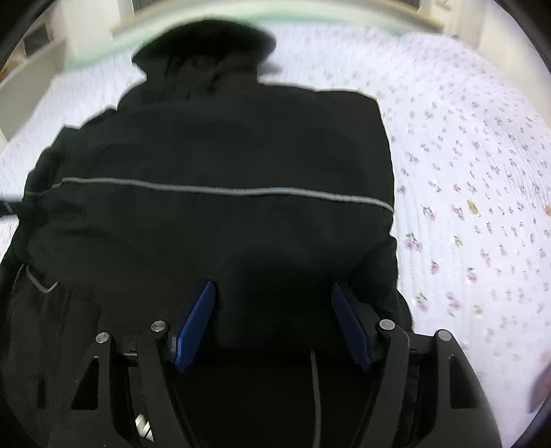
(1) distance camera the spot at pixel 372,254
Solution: 0.118 metres
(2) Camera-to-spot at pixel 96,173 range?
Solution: 0.139 metres
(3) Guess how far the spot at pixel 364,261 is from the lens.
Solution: 0.117 metres
